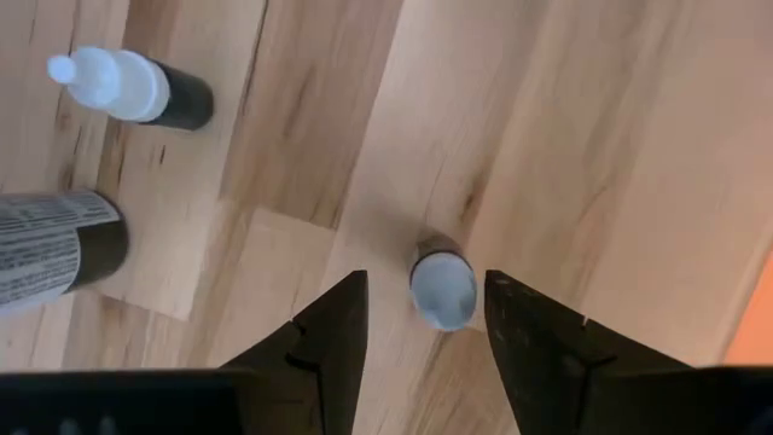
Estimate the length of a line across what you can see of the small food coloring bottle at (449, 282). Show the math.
Physical span: about 1.7 cm
Edge pixels: (410, 282), (475, 282)
Span in pixels = 475 - 410 = 65 px
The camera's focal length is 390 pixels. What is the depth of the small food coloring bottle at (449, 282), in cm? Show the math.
Distance from the camera = focal length * physical span / span in pixels = 390 * 1.7 / 65 = 10.2 cm
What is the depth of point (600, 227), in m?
0.132
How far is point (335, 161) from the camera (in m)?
0.132
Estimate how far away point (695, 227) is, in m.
0.131
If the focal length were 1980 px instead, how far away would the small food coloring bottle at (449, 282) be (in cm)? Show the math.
Distance from the camera = focal length * physical span / span in pixels = 1980 * 1.7 / 65 = 51.8 cm
